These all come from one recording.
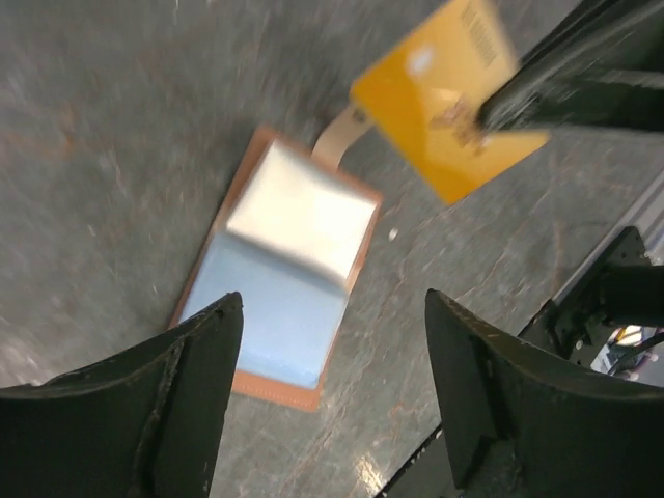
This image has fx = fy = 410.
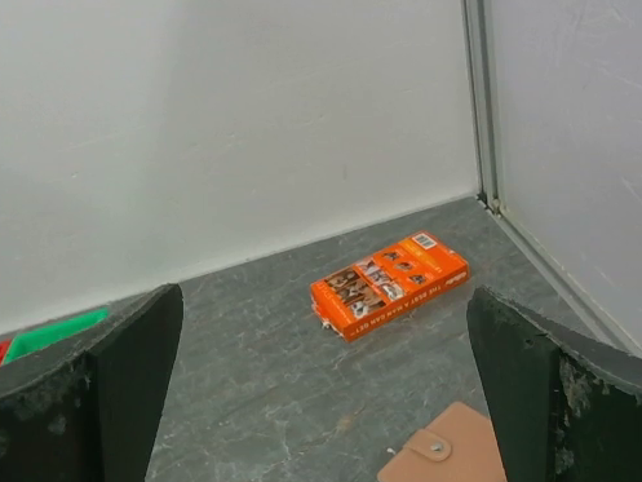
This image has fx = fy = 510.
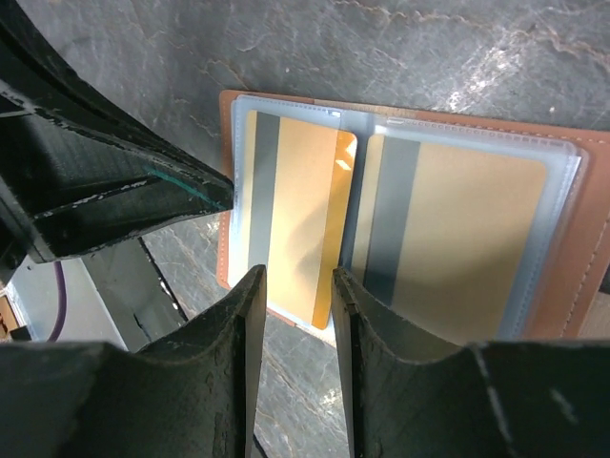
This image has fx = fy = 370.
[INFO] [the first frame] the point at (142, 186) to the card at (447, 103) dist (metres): 0.171
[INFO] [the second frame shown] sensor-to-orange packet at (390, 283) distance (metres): 0.614
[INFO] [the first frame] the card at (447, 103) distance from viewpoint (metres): 0.160
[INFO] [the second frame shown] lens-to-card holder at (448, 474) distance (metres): 0.406
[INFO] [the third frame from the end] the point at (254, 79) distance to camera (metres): 0.267
